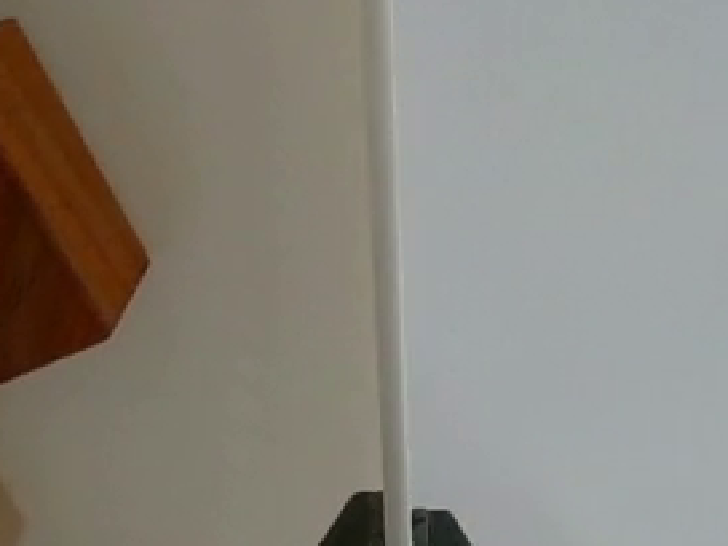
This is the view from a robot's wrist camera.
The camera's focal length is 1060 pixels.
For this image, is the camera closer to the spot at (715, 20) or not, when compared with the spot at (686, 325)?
Yes.
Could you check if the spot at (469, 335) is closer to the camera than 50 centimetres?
No.
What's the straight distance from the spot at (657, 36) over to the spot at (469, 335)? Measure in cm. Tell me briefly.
Best guess: 21.2 centimetres.
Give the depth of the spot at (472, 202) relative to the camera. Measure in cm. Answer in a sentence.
That's 61.0 centimetres.
